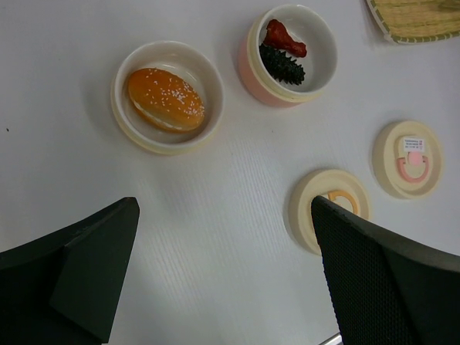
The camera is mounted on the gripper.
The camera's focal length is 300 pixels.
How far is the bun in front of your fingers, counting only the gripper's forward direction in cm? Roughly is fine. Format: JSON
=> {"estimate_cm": 15}
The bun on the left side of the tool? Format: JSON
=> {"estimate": true}
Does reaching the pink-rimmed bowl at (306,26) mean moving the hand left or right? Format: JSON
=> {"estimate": "right"}
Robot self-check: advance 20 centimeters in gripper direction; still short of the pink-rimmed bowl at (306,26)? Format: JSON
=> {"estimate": true}
